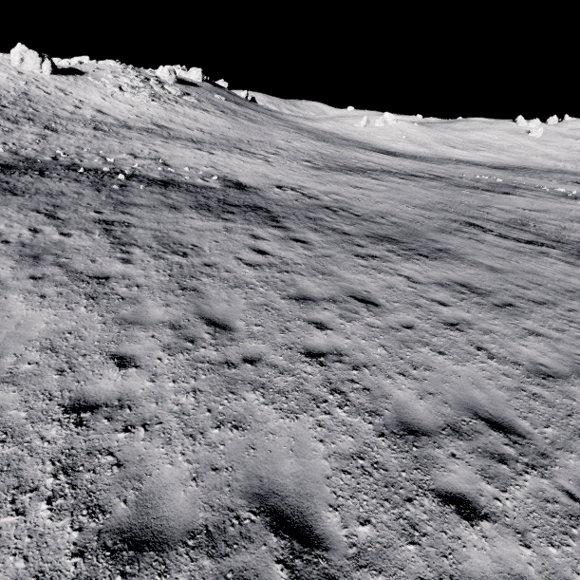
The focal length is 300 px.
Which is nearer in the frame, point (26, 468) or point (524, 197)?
point (26, 468)

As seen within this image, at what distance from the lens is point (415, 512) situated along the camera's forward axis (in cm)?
402

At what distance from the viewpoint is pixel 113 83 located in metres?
38.8

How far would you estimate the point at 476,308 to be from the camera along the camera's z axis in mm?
8921

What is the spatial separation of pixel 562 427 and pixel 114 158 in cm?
2411

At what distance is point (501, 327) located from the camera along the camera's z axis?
8208 millimetres

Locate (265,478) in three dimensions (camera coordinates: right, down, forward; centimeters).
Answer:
(-33, 258, 414)

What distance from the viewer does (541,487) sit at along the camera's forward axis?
452 cm

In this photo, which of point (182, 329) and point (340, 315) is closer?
point (182, 329)

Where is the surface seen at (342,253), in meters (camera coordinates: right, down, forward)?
(1.92, -1.32, 11.12)

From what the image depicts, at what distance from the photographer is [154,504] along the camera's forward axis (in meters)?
3.73

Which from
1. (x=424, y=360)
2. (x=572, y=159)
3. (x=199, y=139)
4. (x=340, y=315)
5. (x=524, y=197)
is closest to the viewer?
(x=424, y=360)

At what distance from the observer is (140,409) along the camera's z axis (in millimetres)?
4800

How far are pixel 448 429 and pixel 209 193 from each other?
1451 centimetres

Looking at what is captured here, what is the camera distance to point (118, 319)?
654cm

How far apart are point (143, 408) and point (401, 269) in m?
8.90

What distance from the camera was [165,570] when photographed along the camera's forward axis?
3.23m

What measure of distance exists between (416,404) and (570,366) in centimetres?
456

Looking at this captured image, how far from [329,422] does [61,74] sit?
166ft

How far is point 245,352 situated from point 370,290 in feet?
14.9

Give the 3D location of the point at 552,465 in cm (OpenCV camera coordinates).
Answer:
(423, 282, 485)

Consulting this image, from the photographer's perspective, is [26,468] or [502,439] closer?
[26,468]

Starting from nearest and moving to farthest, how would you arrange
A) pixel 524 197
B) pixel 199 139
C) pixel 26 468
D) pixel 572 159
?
pixel 26 468
pixel 524 197
pixel 199 139
pixel 572 159
